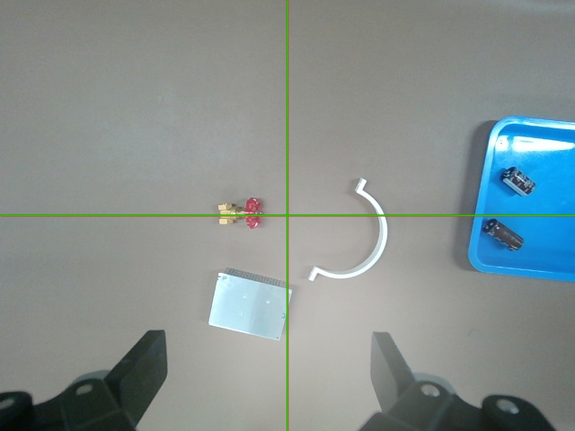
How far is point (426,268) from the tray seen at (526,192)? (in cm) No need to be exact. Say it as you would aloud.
Twenty-one centimetres
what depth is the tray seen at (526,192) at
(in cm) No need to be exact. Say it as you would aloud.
Fifty-eight centimetres
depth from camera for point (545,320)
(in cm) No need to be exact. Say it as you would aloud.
Sixty-four centimetres
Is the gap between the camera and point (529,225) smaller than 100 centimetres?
Yes
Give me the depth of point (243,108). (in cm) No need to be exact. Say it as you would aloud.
Fifty-nine centimetres
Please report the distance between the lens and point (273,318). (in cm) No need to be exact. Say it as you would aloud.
Sixty-one centimetres
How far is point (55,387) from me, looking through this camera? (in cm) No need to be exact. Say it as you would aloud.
Sixty-seven centimetres
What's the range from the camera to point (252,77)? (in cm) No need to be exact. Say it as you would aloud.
Fifty-eight centimetres
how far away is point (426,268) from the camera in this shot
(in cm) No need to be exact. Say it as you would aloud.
Sixty-three centimetres
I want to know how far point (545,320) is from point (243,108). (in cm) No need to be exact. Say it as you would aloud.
Sixty-seven centimetres
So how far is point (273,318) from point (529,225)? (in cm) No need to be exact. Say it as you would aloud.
Forty-eight centimetres
